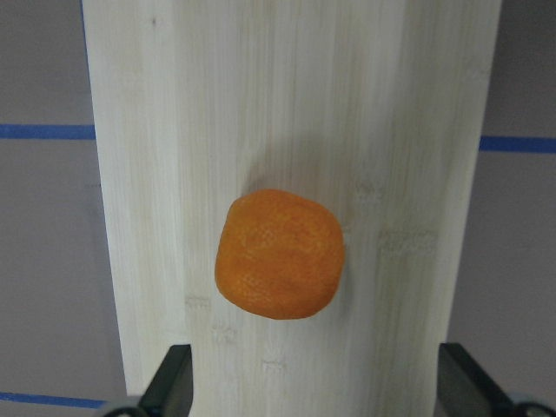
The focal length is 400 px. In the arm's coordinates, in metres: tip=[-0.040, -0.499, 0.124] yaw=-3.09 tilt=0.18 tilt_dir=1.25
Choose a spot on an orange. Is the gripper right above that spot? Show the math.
Orange: pixel (281, 249)
Where the gripper would land: (311, 292)
Offset right in the picture ~ -0.015 m
Offset up in the picture ~ 0.023 m
Picture right, in the arm's axes = (cos(yaw), sin(yaw)) = (cos(-3.09), sin(-3.09)) = (-0.999, -0.052)
Picture up, in the arm's axes = (-sin(yaw), cos(yaw)) = (0.052, -0.999)
Move = offset right * picture right + offset up * picture up = -0.015 * (-0.999, -0.052) + 0.023 * (0.052, -0.999) = (0.016, -0.022) m
New position = tip + move = (-0.040, -0.499) + (0.016, -0.022) = (-0.024, -0.521) m
Distance to move = sqrt(0.016**2 + (-0.022)**2) = 0.027 m
Lined up (within 0.02 m)? 0.027 >= 0.02, so no
